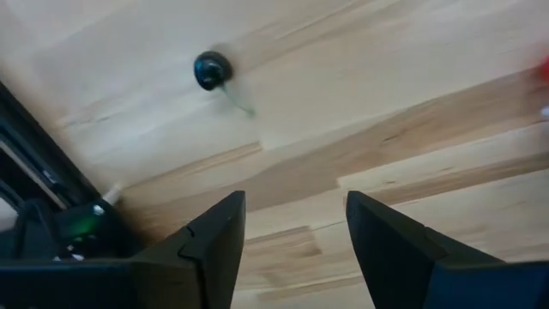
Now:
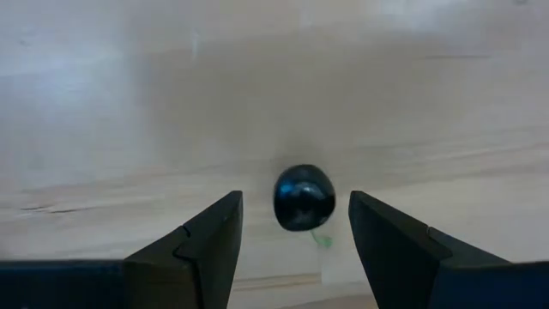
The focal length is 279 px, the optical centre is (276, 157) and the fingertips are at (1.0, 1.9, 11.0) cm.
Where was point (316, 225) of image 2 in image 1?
[219, 83]
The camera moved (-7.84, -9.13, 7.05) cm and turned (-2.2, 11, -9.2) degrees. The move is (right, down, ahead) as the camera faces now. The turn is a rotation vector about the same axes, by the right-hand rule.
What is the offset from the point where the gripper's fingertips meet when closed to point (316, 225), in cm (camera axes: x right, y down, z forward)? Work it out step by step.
In image 1: (219, 83)
Lens distortion: small
Without the rotation = (219, 83) rotated by (2.2, -11, 9.2) degrees = (174, 54)
Shift in y = 54 − 225 = -171 px
Pixels from centre = 54 − 157 = -103 px
Depth = (focal length × move down − pixels from centre × move ahead) ÷ shift = (279 × (-9.13) − (-103) × 7.05) ÷ (-171) = (-2547.27 − (-726.15)) ÷ (-171) = -1821.12 ÷ (-171) = 10.6 cm
Right of the camera = (x − centre x) × depth ÷ focal length = (316 − 276) × 10.6 ÷ 279 = 1.5 cm
Down from the camera = (y − centre y) × depth ÷ focal length = (225 − 157) × 10.6 ÷ 279 = 2.6 cm
From the fingertips = (right, down, depth) − fingertips = (1.5, 2.6, 10.6) − (1.0, 1.9, 11.0) = (0.5, 0.7, -0.4) cm
Between the fingers? yes
